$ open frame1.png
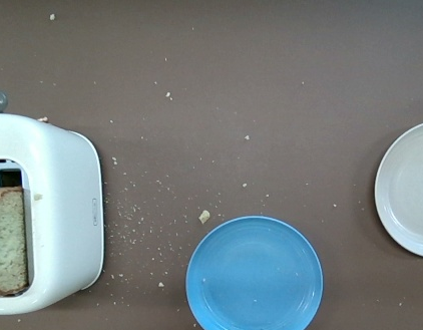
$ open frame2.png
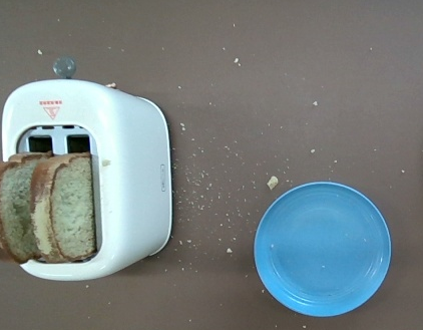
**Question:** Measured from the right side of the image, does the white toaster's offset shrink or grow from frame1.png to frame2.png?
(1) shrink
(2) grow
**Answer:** 1

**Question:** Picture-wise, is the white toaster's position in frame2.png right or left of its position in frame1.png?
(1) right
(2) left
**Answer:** 1

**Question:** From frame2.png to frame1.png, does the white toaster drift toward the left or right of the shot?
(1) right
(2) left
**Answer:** 2

